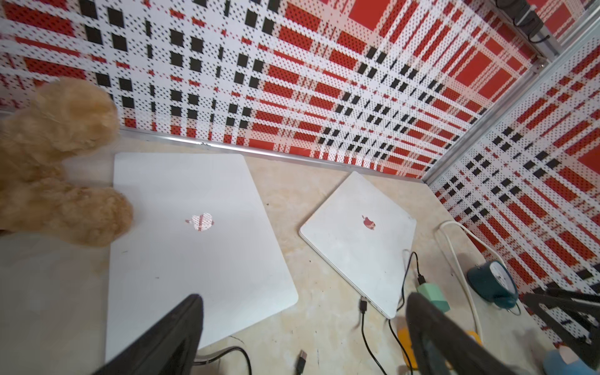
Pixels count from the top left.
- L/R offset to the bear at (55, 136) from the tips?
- 24.2 centimeters left.
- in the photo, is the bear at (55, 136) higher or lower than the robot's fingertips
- Higher.
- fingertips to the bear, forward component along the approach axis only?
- 14.2 centimeters.
